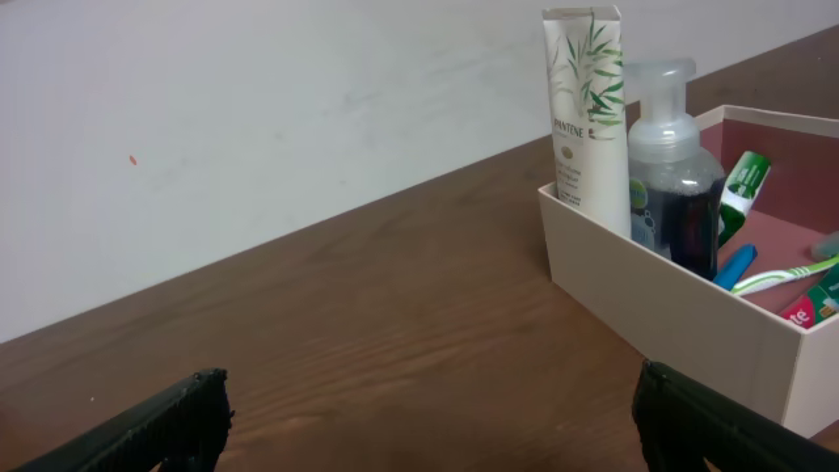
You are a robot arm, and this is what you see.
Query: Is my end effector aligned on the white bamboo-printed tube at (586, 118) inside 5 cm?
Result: no
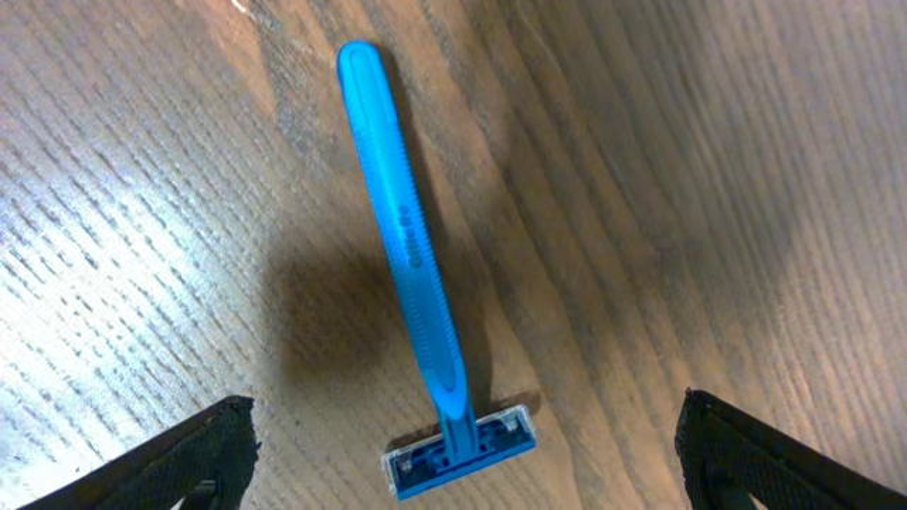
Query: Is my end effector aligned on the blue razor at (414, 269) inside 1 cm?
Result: no
